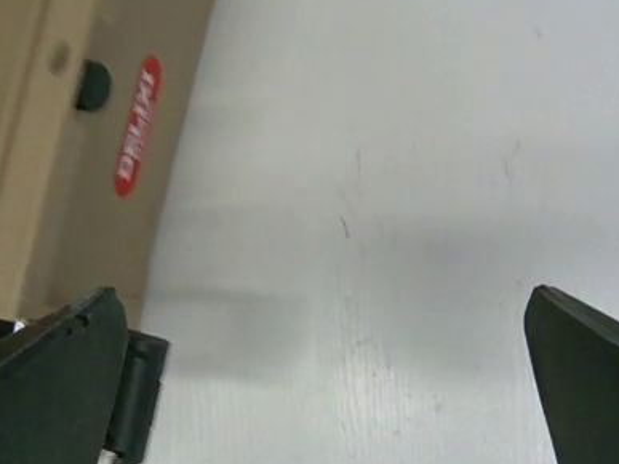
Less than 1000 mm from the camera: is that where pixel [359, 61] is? yes
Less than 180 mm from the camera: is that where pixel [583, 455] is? yes
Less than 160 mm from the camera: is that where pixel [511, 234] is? no
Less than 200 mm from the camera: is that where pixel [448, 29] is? no
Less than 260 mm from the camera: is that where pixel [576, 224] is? no
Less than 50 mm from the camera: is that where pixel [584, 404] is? no
